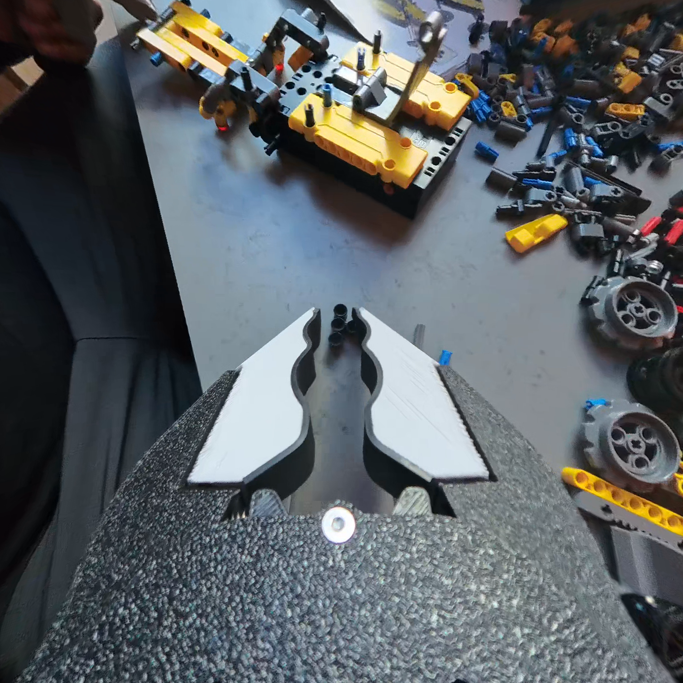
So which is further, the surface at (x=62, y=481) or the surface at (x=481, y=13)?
The surface at (x=481, y=13)
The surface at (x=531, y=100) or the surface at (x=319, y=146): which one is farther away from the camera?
The surface at (x=531, y=100)
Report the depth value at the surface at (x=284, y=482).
6.9 cm
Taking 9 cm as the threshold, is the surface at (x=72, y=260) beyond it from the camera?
Yep
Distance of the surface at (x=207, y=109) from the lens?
16.9 cm
